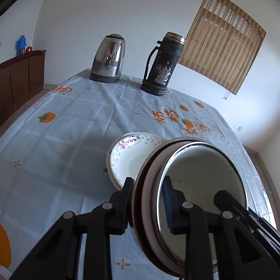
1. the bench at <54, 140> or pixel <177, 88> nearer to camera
the bench at <54, 140>
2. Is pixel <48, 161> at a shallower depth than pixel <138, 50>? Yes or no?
yes
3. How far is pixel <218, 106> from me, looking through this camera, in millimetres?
1937 millimeters
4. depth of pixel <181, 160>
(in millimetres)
116 millimeters
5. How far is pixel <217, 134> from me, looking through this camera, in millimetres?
538 millimeters
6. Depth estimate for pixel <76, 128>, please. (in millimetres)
312 millimeters
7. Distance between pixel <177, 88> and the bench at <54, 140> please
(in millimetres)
1930 millimeters
